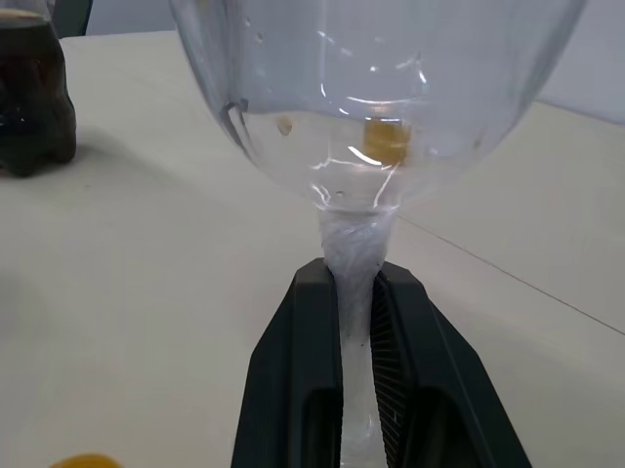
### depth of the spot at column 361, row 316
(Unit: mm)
83 mm.

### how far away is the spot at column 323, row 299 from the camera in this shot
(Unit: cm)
7.1 cm.

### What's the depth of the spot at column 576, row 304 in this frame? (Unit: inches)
7.6 in.

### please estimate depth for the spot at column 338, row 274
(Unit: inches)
3.2 in.

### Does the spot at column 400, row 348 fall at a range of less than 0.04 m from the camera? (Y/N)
N.

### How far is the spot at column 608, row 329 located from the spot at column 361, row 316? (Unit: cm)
16.6 cm.

